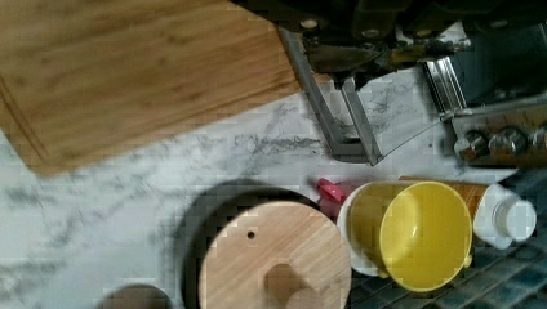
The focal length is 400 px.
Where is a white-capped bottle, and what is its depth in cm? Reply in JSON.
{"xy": [510, 215], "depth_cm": 39.4}
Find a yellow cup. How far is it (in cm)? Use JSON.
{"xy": [413, 234], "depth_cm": 47.0}
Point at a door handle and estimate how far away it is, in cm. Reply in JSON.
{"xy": [329, 116], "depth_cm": 50.5}
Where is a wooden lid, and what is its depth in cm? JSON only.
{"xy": [278, 256], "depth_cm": 35.7}
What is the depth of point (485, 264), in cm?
46.0
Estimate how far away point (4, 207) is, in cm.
42.9
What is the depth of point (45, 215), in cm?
44.1
